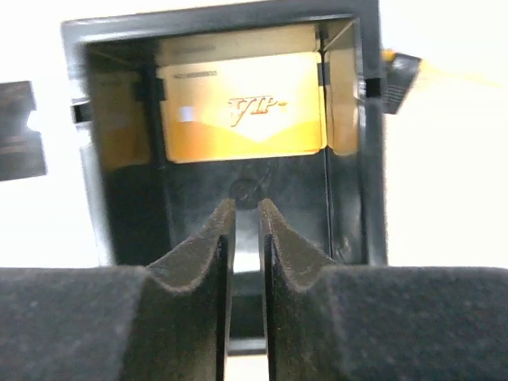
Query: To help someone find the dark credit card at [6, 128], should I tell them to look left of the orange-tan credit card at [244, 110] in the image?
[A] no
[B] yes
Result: [B]
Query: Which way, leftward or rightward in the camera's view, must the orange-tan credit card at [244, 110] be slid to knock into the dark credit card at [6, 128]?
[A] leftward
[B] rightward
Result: [A]
